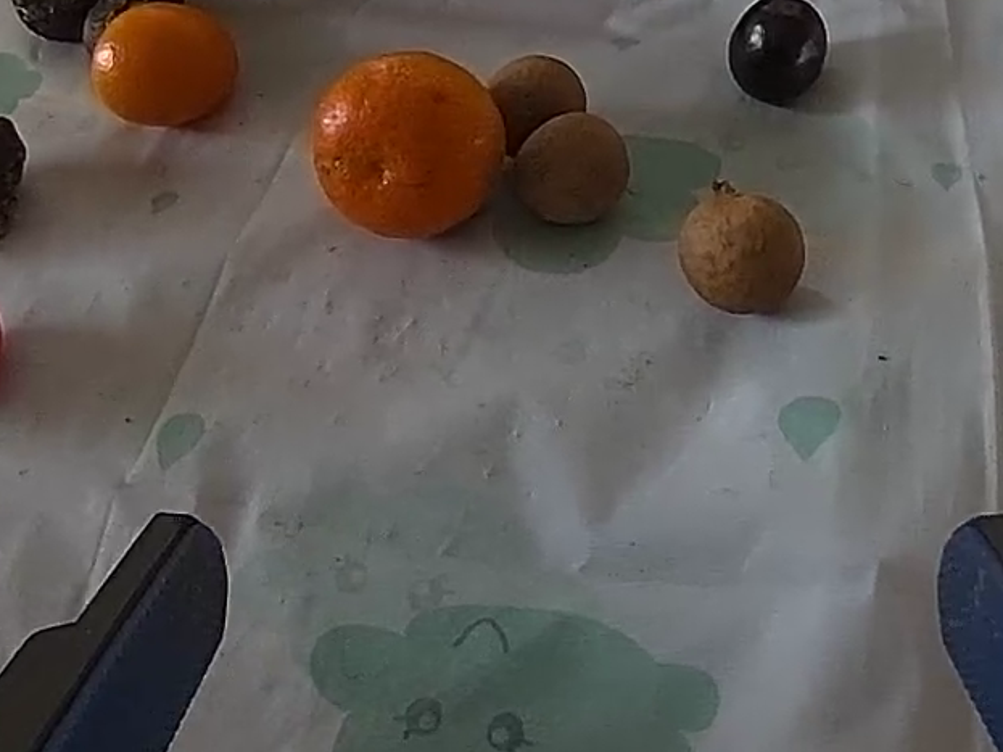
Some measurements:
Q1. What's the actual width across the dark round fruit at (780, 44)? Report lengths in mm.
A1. Around 26 mm.

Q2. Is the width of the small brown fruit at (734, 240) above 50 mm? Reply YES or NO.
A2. NO.

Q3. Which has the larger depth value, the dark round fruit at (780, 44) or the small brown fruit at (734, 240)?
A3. The dark round fruit.

